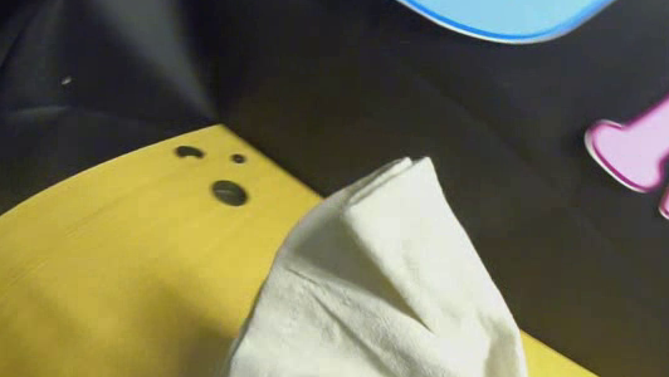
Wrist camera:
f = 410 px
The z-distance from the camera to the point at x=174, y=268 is 399 mm.
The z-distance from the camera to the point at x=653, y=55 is 316 mm.
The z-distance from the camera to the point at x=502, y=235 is 503 mm.
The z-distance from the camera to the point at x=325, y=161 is 602 mm.
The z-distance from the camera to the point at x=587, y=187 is 414 mm.
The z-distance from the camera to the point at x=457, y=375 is 113 mm.
